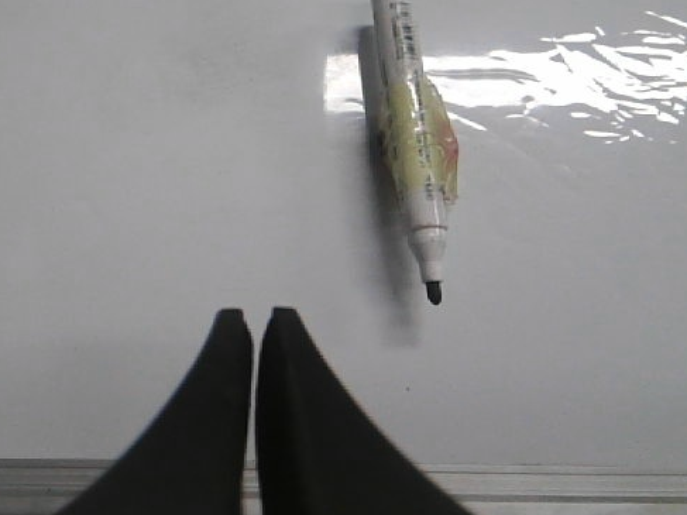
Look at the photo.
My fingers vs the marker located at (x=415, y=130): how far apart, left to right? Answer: 60 mm to the right
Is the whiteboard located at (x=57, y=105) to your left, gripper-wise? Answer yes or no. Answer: yes
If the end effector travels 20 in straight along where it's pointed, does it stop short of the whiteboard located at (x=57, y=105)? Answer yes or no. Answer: no
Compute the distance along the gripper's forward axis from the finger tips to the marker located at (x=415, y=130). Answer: approximately 142 mm
